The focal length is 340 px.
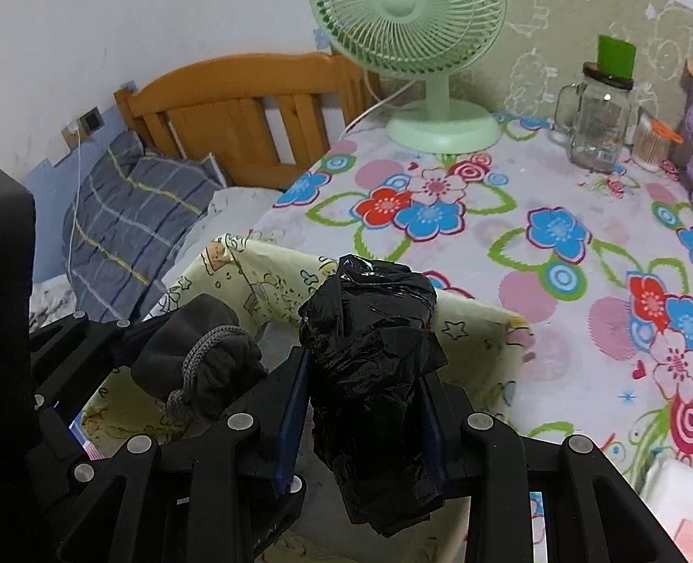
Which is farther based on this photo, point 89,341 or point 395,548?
point 395,548

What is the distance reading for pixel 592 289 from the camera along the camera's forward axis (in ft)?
0.805

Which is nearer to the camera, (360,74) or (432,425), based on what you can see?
(432,425)

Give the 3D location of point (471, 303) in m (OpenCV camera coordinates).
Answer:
(0.058, 0.011, 0.151)

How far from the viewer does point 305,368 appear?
0.107 metres

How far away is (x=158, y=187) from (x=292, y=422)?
901mm

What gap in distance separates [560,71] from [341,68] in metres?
0.377

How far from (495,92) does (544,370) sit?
18.55 inches

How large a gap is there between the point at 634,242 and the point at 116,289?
95.9 cm

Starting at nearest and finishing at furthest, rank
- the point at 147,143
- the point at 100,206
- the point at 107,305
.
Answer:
the point at 107,305, the point at 100,206, the point at 147,143

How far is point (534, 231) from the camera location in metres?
0.301

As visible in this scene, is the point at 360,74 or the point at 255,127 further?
the point at 255,127

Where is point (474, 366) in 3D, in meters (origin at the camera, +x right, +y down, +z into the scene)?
(0.072, 0.048, 0.178)

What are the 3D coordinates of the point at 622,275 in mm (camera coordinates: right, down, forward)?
(263, -4, 246)

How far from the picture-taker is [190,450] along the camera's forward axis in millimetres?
71

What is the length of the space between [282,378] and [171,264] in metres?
0.741

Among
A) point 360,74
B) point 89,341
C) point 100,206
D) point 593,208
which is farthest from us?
point 100,206

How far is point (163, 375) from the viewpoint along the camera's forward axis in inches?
4.78

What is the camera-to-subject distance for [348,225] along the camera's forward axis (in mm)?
350

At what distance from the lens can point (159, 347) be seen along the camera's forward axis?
130 mm

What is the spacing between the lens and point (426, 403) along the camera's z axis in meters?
0.087

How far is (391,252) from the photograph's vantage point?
31.5cm

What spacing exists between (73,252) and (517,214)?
3.459 ft
